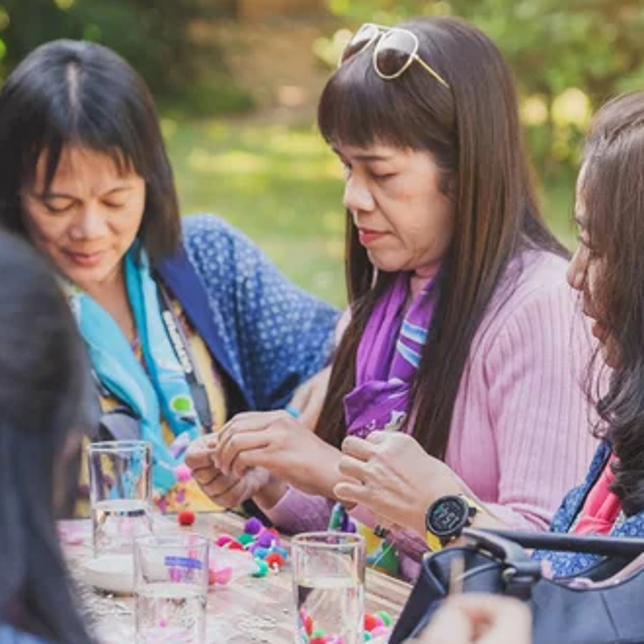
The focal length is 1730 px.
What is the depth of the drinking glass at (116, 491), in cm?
266.4
